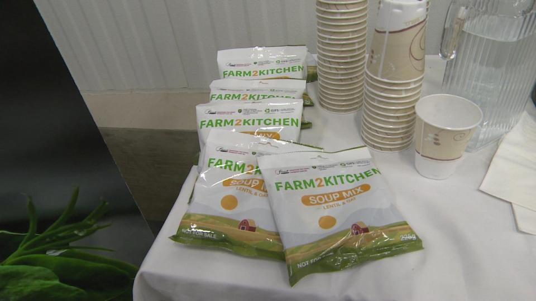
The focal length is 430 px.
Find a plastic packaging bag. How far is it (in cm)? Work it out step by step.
Position in the image: (333, 211)
Opposite edges: (258, 163), (419, 249)
Apparent size = sqrt((419 - 258)^2 + (249 - 163)^2) = 183 px
Physical size ≈ 18.1 cm
Depth = focal length * physical size / apparent size = 430 * 18.1 / 183 = 42.5 cm
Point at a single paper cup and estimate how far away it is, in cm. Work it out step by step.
Position in the image: (443, 133)
Opposite edges: (429, 178), (455, 95)
Apparent size = sqrt((455 - 429)^2 + (178 - 95)^2) = 87 px
Physical size ≈ 9.4 cm
Depth = focal length * physical size / apparent size = 430 * 9.4 / 87 = 46.5 cm
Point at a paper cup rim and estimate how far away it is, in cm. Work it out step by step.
Position in the image: (451, 96)
Opposite edges: (415, 106), (483, 117)
Apparent size = sqrt((483 - 415)^2 + (117 - 106)^2) = 69 px
Physical size ≈ 7.6 cm
Depth = focal length * physical size / apparent size = 430 * 7.6 / 69 = 47.4 cm
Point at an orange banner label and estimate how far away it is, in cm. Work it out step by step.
Position in the image: (334, 195)
Opposite edges: (302, 202), (369, 188)
Apparent size = sqrt((369 - 302)^2 + (202 - 188)^2) = 68 px
Physical size ≈ 7.1 cm
Depth = focal length * physical size / apparent size = 430 * 7.1 / 68 = 44.9 cm
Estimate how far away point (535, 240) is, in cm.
41.0
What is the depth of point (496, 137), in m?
0.53
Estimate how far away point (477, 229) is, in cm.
42.6
